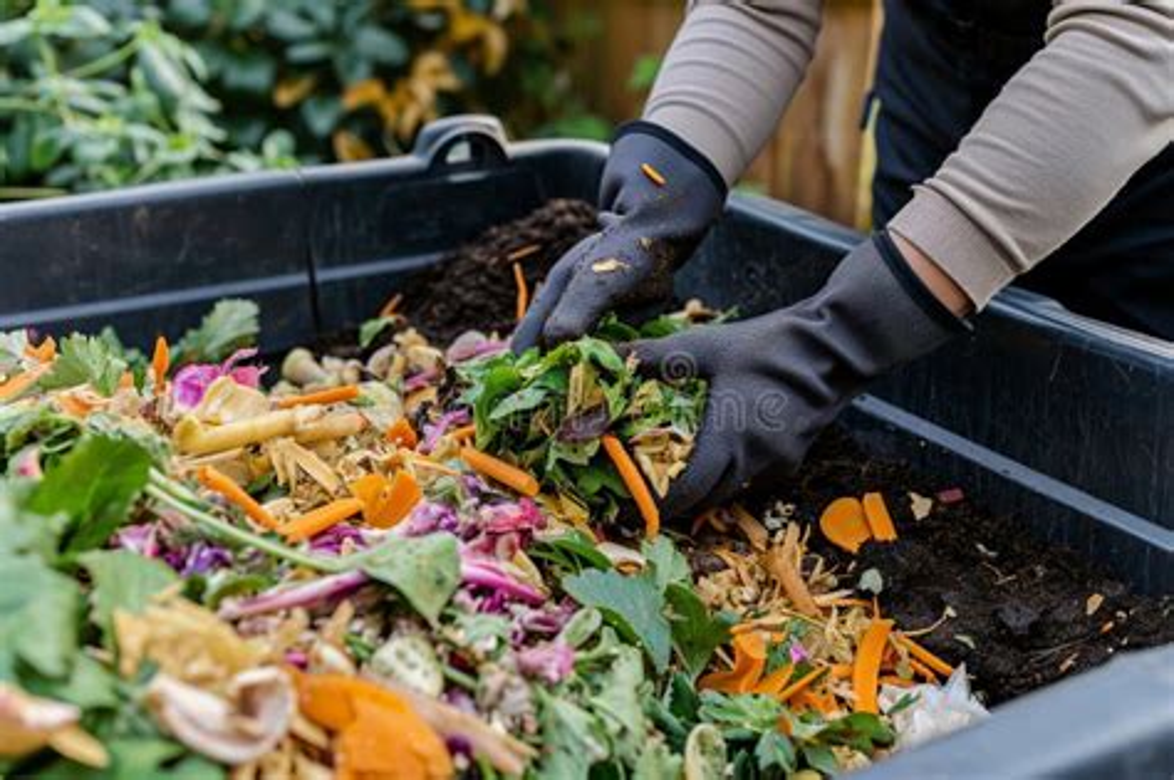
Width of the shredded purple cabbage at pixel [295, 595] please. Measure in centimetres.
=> 1.0 cm.
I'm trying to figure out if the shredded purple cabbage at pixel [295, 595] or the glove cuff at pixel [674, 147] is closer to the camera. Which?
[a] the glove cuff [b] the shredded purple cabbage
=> b
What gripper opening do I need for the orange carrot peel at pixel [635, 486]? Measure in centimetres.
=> 1.1 cm.
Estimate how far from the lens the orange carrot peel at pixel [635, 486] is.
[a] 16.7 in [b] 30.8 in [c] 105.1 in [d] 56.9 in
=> d
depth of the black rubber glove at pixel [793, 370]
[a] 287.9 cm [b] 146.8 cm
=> b
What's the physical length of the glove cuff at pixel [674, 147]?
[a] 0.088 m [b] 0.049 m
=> a
